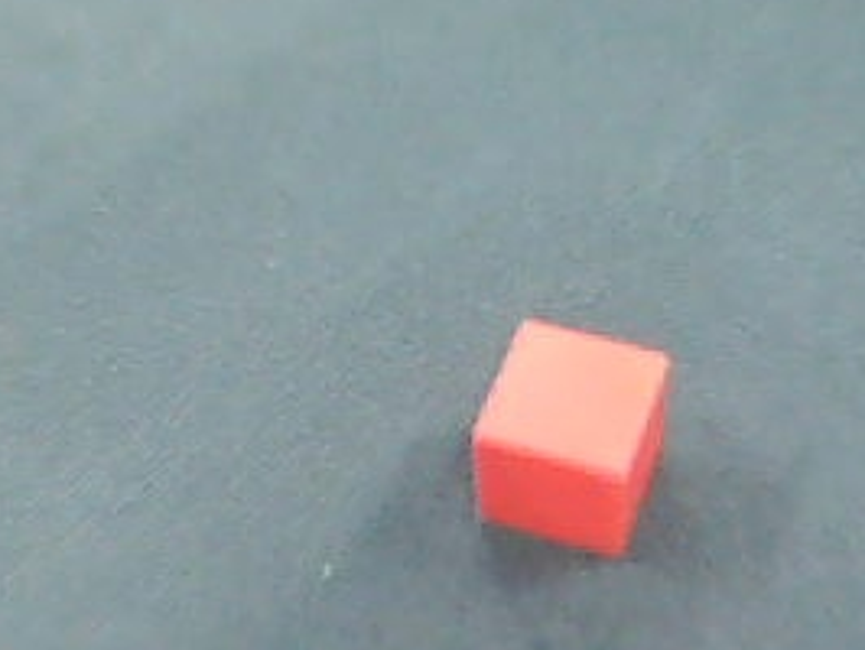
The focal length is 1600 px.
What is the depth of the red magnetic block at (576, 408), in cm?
36.7
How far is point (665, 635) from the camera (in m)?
0.353
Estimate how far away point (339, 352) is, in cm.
40.5
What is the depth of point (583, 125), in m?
0.460
